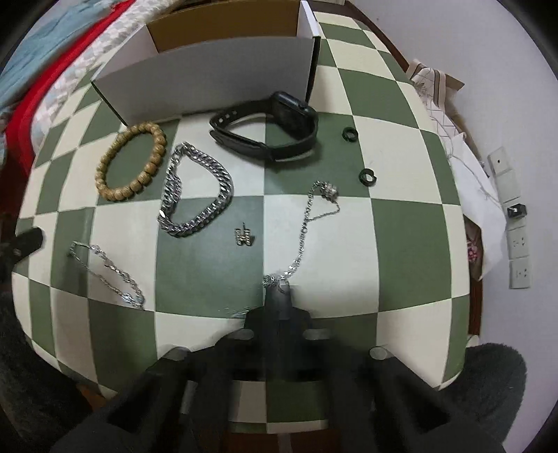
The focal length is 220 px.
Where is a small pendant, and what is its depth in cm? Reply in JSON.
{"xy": [244, 237], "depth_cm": 13.6}
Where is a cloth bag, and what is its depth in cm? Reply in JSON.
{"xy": [437, 108], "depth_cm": 49.8}
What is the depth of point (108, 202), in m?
0.139
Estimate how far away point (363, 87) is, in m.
0.170
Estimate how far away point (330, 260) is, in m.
0.135
